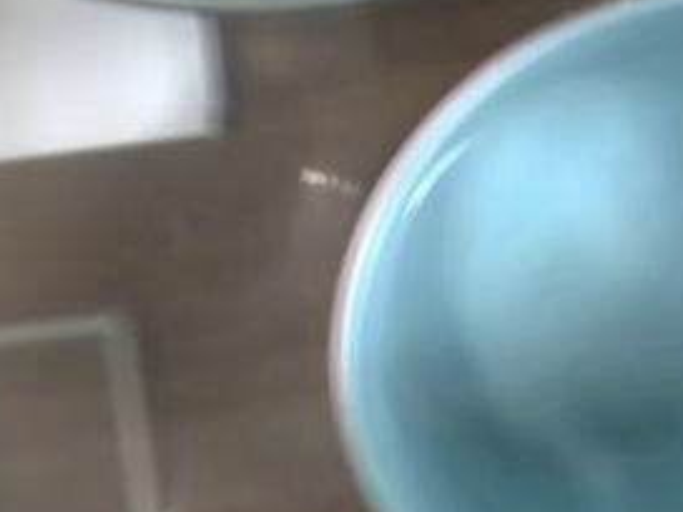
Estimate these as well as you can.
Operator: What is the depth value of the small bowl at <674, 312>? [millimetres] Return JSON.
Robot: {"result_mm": 195}
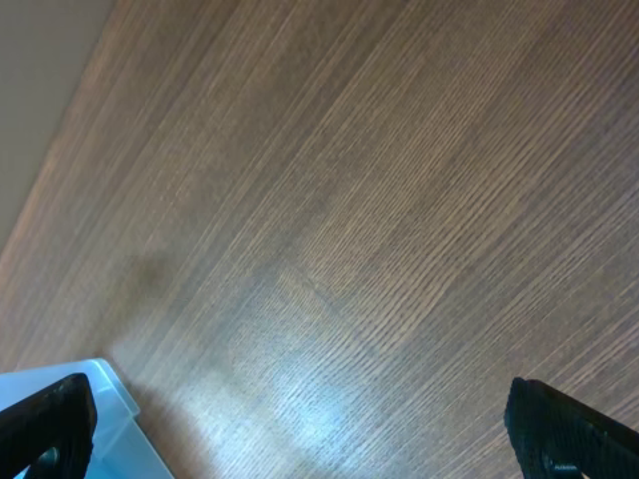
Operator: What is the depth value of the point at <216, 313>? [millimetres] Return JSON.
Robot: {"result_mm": 347}
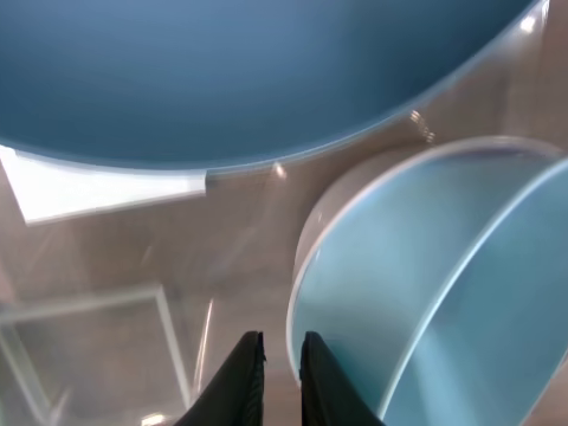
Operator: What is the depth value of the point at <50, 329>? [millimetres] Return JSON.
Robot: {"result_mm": 174}
